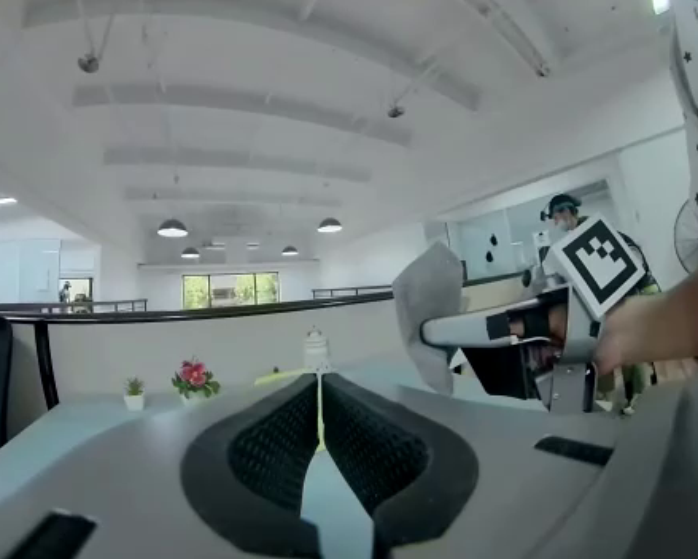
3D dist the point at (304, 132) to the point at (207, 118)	159 centimetres
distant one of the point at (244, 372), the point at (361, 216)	the point at (361, 216)
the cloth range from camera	23 centimetres
